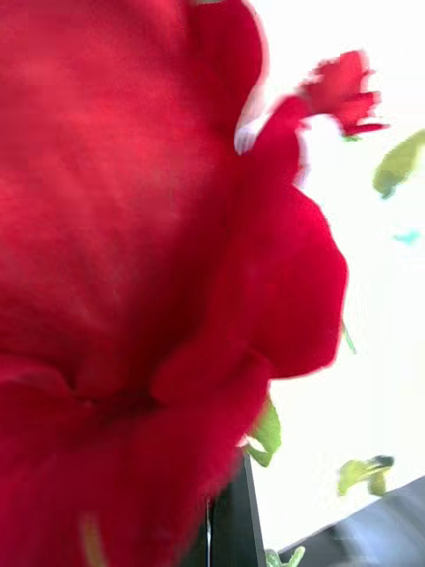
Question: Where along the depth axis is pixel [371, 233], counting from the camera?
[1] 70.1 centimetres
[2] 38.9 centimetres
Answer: 2

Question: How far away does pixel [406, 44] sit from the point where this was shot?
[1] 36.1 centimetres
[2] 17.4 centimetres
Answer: 1

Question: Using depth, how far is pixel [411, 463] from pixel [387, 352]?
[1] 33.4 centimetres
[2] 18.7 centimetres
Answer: 2

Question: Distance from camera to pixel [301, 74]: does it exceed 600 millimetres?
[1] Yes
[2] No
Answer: 2

